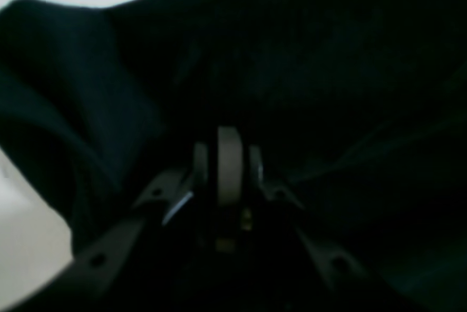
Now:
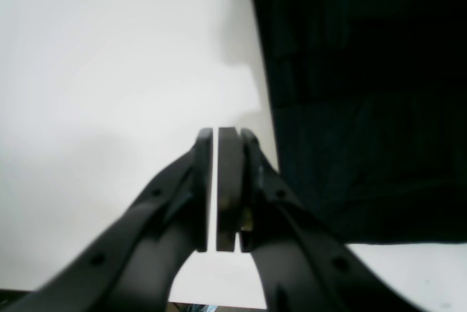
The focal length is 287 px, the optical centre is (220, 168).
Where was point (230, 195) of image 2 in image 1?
moved
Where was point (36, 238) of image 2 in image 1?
out of view
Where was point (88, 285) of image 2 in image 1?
on the gripper
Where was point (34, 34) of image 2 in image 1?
out of view
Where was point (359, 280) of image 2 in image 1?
on the gripper
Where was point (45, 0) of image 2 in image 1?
out of view
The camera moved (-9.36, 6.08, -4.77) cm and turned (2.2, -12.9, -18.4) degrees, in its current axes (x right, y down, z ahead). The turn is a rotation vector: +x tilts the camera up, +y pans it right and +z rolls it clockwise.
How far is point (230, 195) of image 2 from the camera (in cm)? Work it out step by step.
Same point in image 1: it moved, so can't triangulate
Depth by eye ≈ 9.8 cm
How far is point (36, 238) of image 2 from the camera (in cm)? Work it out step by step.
Same point in image 1: out of view, so can't triangulate
Depth by eye ≈ 30.9 cm
